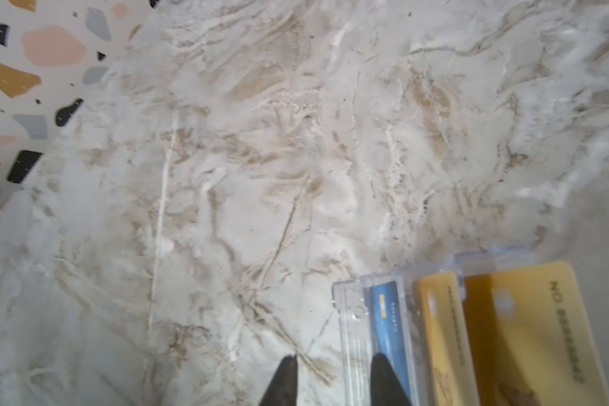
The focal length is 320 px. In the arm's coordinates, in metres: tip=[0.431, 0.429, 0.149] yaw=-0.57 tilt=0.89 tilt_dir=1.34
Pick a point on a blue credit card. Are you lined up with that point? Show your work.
Blue credit card: pixel (390, 322)
Where the gripper would land if it went straight down: (387, 351)
Error right in the image ≈ 0.003 m
Error up in the image ≈ 0.012 m
Image right, in the arm's axes = (cos(yaw), sin(yaw)) = (cos(-0.57), sin(-0.57)) = (0.842, -0.540)
Image up, in the arm's axes = (-sin(yaw), cos(yaw)) = (0.540, 0.842)
Move = error right × image right + error up × image up = 0.003 × (0.842, -0.540) + 0.012 × (0.540, 0.842) = (0.009, 0.008) m
Goal = tip + move = (0.431, 0.429) + (0.009, 0.008) = (0.440, 0.437) m
Length of the move = √(0.009² + 0.008²) = 0.012 m
Lined up (within 0.02 m)? 0.012 < 0.02, so yes
